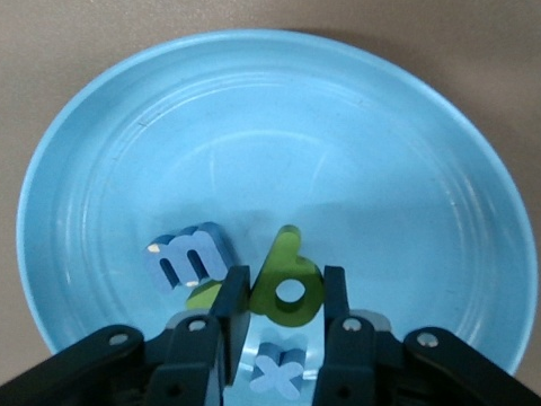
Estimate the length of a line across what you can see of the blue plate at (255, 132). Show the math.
Actual size: about 17.8 cm
Edge pixels: (24, 184), (522, 206)
Apparent size = sqrt((522 - 24)^2 + (206 - 184)^2) = 498 px
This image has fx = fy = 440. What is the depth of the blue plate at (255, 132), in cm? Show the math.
Depth = focal length * actual size / apparent size = 440 * 17.8 / 498 = 15.7 cm
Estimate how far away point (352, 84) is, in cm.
15.6
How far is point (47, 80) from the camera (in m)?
0.179
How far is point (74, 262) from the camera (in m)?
0.189
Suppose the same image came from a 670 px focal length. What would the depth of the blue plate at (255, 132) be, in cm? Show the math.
Depth = focal length * actual size / apparent size = 670 * 17.8 / 498 = 23.9 cm
